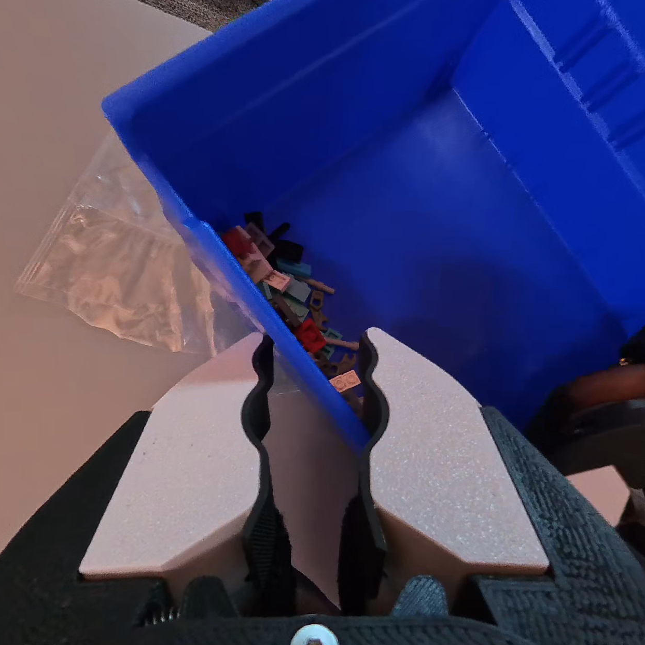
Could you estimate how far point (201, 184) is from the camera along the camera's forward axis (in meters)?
0.165

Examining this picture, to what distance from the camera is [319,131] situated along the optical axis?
0.200 metres

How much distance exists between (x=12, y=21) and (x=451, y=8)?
0.829 feet

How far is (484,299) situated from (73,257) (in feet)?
0.731

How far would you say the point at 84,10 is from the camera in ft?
0.933

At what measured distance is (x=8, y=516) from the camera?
0.171 metres

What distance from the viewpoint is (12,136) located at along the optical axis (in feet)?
0.783

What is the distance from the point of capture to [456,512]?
6.7 cm

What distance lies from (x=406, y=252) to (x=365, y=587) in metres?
0.175

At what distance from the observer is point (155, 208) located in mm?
245

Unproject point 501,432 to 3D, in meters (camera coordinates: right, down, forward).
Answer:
(0.037, 0.023, 0.085)

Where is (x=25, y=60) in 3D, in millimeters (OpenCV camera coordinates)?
(-173, -150, 259)

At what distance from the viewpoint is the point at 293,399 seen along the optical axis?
22.4 centimetres

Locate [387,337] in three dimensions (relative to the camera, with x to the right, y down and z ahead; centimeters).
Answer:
(1.9, 0.5, 11.9)

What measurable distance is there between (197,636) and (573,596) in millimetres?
51

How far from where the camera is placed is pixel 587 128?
0.224 meters
